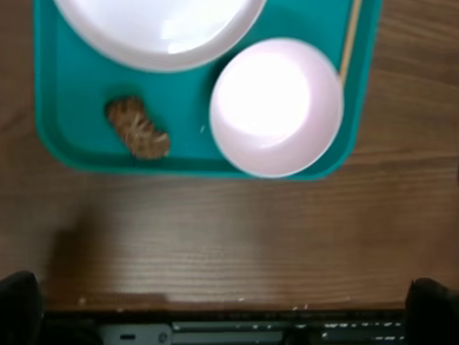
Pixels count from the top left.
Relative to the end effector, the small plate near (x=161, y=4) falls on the left.
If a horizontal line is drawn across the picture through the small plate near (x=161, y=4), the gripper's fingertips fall below it.
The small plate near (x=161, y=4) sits 32.7 cm from the camera.
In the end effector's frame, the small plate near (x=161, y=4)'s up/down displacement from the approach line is 4.7 cm up.
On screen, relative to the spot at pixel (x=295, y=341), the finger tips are higher.
